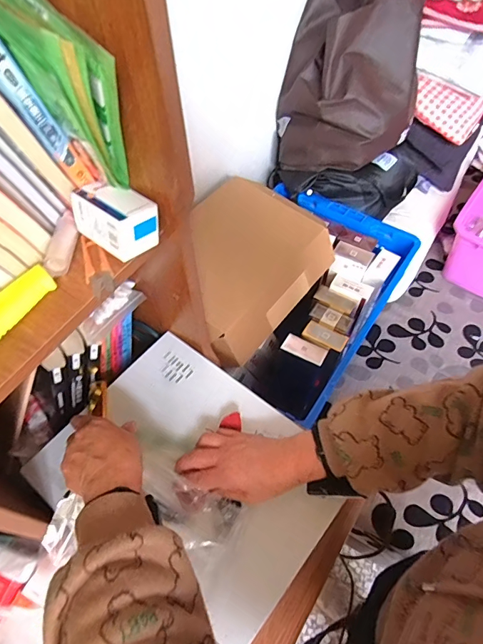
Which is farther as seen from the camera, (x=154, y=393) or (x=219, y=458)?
(x=154, y=393)

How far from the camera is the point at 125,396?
584mm

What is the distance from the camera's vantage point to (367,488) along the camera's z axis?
419mm

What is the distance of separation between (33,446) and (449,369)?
101.2 centimetres

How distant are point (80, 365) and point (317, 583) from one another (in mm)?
454

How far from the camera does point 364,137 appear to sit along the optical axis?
991mm

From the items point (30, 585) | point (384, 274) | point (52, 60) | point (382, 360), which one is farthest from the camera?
point (382, 360)

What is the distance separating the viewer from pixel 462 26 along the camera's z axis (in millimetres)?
1082

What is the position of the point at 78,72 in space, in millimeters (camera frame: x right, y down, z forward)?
(-114, -173, 298)

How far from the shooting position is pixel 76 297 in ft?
1.306

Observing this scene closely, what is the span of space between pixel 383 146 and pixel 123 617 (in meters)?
1.146

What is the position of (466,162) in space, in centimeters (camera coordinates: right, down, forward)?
(79.1, -55.4, 149.2)

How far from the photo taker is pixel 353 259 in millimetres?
966

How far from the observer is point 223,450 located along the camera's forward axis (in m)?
0.482

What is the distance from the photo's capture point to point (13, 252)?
0.388m

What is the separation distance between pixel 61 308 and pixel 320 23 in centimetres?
87.3

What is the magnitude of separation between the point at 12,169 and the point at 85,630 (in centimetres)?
38.1

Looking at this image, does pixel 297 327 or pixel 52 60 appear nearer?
pixel 52 60

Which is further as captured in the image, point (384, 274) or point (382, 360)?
point (382, 360)

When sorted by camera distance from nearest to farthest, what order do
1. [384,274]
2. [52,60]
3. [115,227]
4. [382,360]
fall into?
1. [52,60]
2. [115,227]
3. [384,274]
4. [382,360]

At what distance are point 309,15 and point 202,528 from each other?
1053 millimetres

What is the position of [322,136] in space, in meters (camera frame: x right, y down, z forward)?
(0.195, -0.446, 1.030)

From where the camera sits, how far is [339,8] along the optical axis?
919 millimetres
